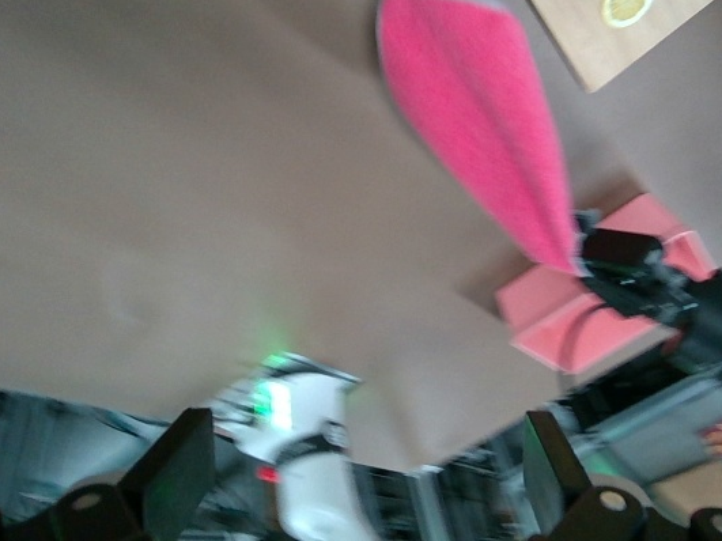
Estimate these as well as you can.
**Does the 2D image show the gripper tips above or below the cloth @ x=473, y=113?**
Below

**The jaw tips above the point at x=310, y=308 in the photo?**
No

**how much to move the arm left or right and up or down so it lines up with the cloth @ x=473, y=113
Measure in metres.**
Right 0.082 m, then up 0.139 m

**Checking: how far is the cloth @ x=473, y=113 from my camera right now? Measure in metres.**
About 0.548 m

